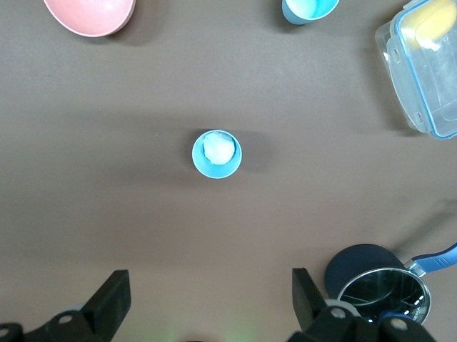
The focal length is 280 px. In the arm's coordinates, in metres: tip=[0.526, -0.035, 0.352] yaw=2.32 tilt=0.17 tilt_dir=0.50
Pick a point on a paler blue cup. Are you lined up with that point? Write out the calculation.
Paler blue cup: pixel (217, 154)
Where the gripper would land: (230, 151)
Offset right in the picture: about -0.023 m
Offset up in the picture: about -0.006 m
Picture right, in the arm's axes = (cos(yaw), sin(yaw)) = (cos(2.32), sin(2.32)) = (-0.681, 0.732)
Picture up, in the arm's axes = (-sin(yaw), cos(yaw)) = (-0.732, -0.681)
Move = offset right * picture right + offset up * picture up = -0.023 * (-0.681, 0.732) + (-0.006) * (-0.732, -0.681) = (0.020, -0.013) m
Goal = tip + move = (0.526, -0.035) + (0.020, -0.013) = (0.546, -0.048) m
Distance to move = sqrt(0.020^2 + (-0.013)^2) = 0.024 m
Lined up (within 0.02 m)? 0.024 >= 0.02, so no
